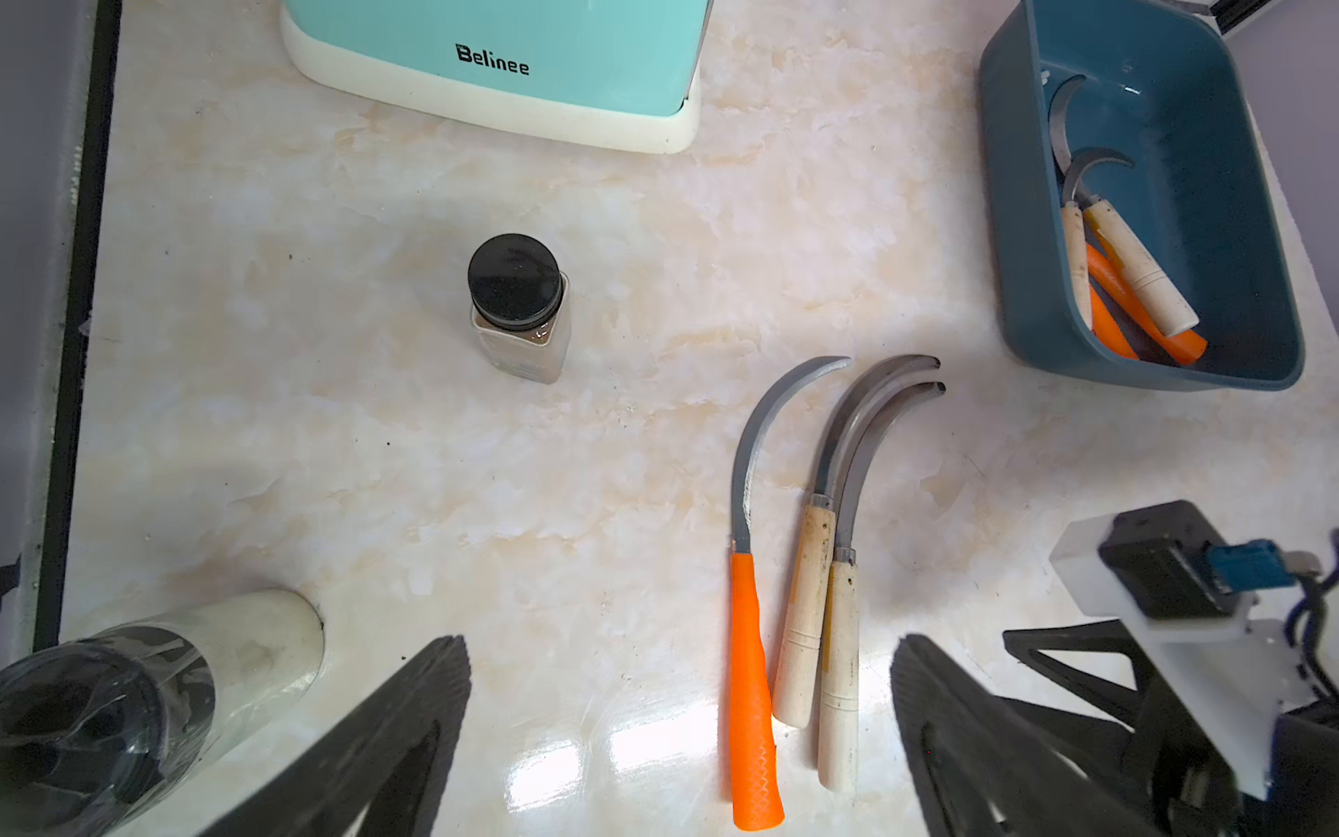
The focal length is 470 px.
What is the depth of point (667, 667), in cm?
29.5
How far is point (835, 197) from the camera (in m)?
0.394
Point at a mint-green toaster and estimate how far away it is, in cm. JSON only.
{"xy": [499, 87], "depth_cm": 30.5}
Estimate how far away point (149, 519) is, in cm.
25.3
